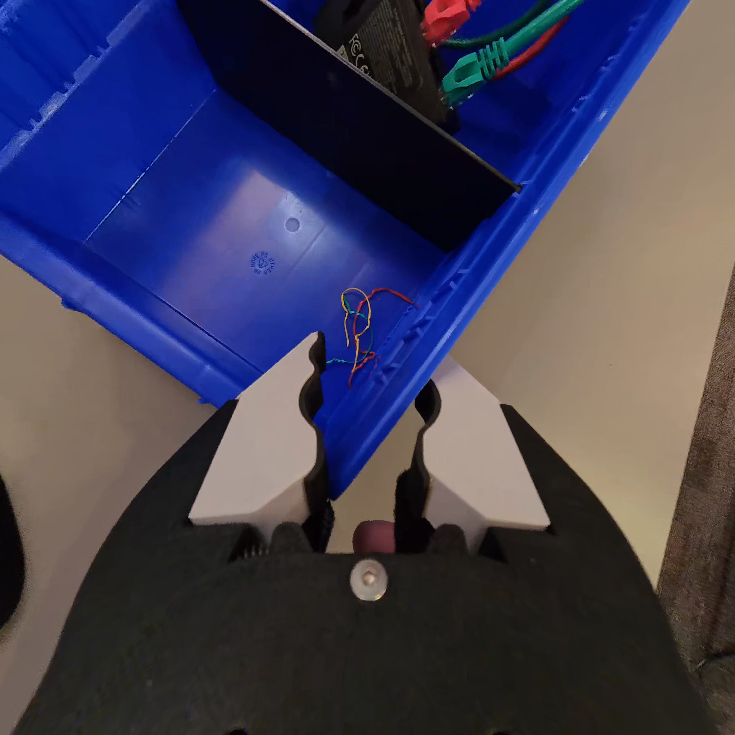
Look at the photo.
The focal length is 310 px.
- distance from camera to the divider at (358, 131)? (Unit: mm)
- 151 mm
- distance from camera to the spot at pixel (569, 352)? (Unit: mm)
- 202 mm
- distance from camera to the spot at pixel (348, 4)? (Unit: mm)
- 153 mm
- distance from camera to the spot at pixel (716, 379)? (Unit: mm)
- 976 mm
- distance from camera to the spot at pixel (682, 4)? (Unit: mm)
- 107 mm
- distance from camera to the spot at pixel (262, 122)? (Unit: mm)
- 194 mm
